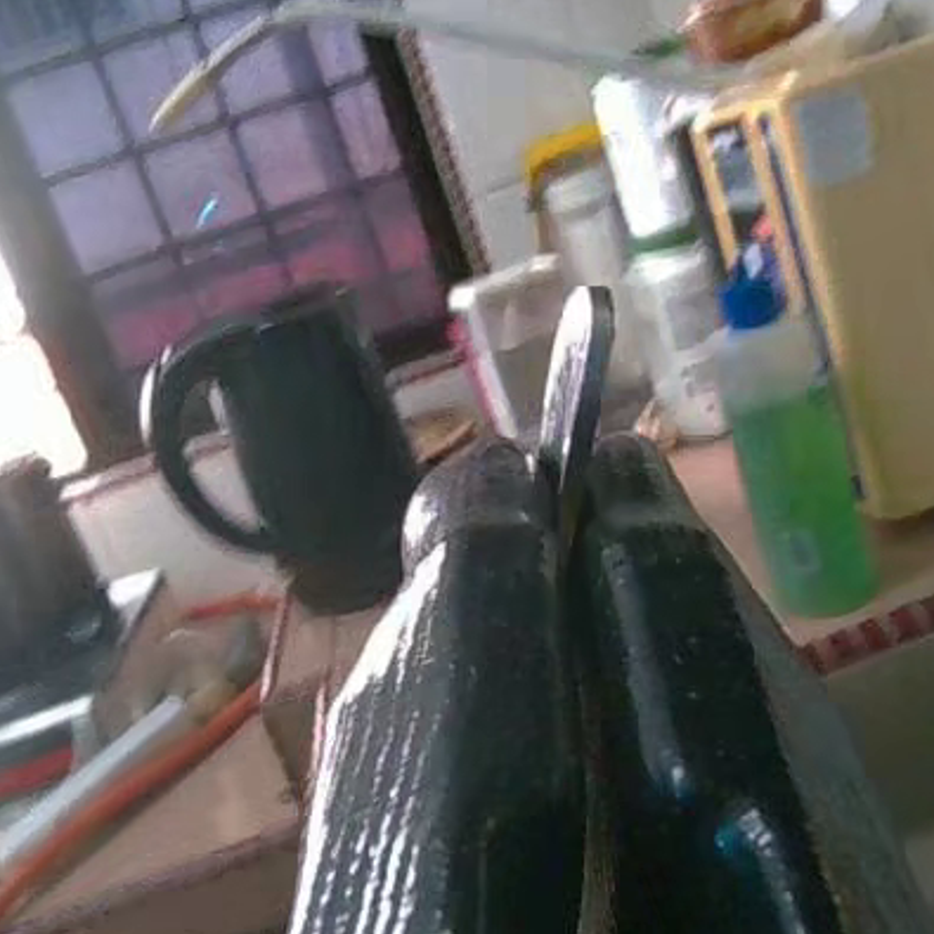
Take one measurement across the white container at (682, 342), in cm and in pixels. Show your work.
Physical size ~ 17.6 cm
Edge pixels: (663, 252), (702, 437)
Apparent size = sqrt((702 - 663)**2 + (437 - 252)**2) = 189 px
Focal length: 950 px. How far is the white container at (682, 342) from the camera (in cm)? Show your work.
Depth = focal length * physical size / apparent size = 950 * 17.6 / 189 = 88.5 cm
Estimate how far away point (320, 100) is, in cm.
122.3
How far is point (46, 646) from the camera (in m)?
0.922
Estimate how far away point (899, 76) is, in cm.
53.1
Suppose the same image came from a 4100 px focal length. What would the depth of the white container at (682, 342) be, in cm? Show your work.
Depth = focal length * physical size / apparent size = 4100 * 17.6 / 189 = 381.8 cm
